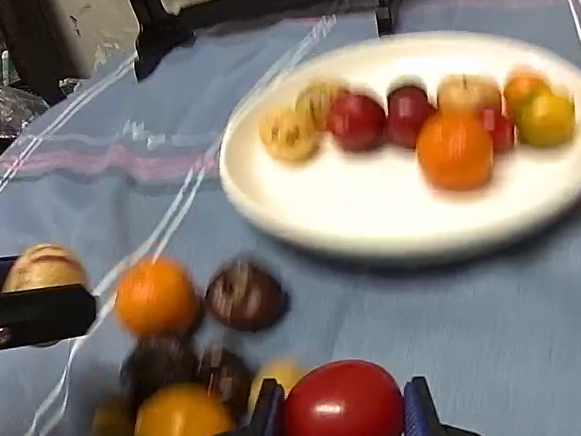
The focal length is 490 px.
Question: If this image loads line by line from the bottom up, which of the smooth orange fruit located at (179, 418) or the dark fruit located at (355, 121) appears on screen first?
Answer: the smooth orange fruit

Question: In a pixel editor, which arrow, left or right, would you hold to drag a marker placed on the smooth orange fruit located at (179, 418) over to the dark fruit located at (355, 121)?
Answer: right

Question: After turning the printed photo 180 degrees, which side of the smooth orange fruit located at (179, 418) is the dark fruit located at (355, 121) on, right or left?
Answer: left

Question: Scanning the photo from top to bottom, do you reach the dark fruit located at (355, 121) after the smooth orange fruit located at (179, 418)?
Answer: no

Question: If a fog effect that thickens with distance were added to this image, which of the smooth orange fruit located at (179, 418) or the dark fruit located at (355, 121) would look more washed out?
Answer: the dark fruit

